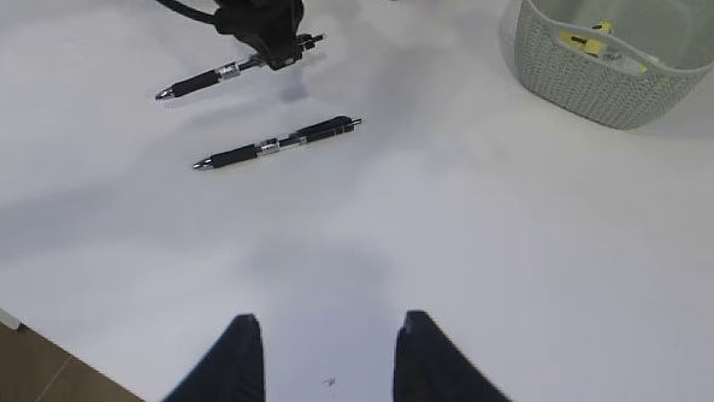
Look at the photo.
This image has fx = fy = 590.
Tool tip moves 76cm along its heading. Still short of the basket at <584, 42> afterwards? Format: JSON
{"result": false}
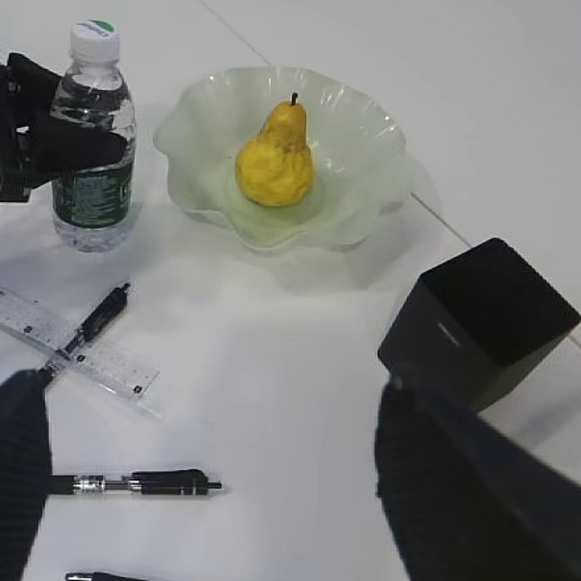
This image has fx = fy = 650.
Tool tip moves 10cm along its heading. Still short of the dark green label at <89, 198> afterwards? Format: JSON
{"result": true}
